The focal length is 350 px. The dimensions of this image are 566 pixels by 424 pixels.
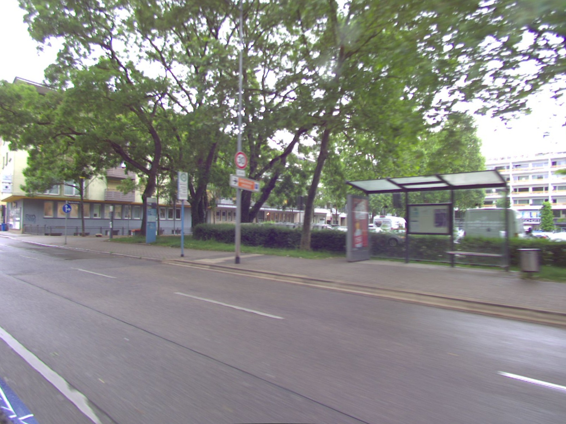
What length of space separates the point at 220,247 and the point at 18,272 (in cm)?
947

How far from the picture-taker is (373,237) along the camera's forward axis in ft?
49.1

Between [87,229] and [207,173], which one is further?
[87,229]

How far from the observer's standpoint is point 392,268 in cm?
1097

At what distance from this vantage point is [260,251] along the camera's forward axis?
16.5m

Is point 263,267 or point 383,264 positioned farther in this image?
point 383,264

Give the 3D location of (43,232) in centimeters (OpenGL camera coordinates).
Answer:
(-2215, -188, -3224)

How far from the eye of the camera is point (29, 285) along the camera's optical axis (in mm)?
7872

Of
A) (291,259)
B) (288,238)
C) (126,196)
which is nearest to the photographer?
(291,259)

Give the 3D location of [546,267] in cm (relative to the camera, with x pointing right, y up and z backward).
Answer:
(681, -140, -925)

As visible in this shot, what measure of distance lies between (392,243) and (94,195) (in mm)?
37932

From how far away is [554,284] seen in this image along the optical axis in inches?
325

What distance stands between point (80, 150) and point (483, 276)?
97.9ft

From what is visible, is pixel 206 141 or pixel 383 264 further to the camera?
pixel 206 141

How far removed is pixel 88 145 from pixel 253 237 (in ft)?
46.1

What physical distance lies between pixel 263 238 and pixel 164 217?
114 feet

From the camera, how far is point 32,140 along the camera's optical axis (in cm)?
2245

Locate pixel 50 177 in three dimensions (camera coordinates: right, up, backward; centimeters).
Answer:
(-1964, 286, -2949)

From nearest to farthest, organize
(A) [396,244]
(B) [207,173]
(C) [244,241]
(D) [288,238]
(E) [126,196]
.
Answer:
(A) [396,244]
(D) [288,238]
(C) [244,241]
(B) [207,173]
(E) [126,196]

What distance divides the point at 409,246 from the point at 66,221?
39887mm

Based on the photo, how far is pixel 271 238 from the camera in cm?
1905

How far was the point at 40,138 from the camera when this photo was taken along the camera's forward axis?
71.7 feet

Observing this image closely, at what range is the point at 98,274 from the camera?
33.4 ft
